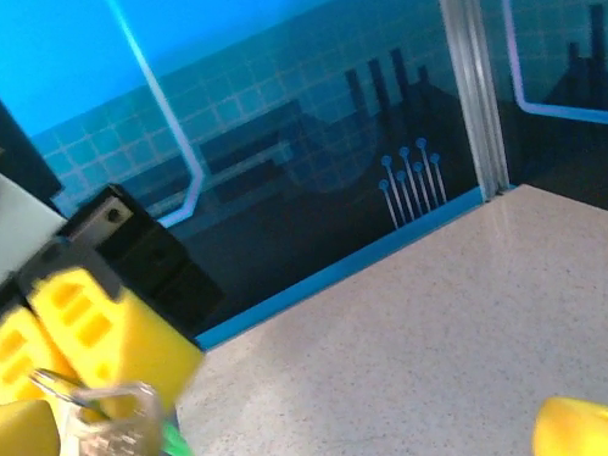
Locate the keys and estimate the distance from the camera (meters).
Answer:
(121, 437), 0.108 meters

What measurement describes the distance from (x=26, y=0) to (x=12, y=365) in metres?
0.637

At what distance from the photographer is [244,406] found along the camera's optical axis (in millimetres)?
633

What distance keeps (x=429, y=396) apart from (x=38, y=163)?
0.476 metres

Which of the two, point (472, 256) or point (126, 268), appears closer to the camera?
point (126, 268)

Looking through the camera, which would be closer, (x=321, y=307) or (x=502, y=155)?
(x=321, y=307)

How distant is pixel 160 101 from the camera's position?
27.53 inches

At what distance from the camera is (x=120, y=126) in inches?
27.14

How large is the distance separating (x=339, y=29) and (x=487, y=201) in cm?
42.7

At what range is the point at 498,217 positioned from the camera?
816 mm

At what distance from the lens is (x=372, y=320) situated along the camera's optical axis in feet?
2.289

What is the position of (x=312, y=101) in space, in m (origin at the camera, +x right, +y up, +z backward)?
(0.013, 0.204, -0.781)

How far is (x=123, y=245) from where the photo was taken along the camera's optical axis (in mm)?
190

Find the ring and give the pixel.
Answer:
(60, 384)

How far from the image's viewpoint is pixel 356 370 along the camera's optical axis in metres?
0.622

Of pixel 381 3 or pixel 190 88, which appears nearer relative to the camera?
pixel 190 88

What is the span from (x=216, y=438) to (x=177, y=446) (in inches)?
19.46

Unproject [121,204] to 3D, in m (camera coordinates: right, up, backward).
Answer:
(-0.073, 0.009, -0.188)

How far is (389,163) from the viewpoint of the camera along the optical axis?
86.7 centimetres
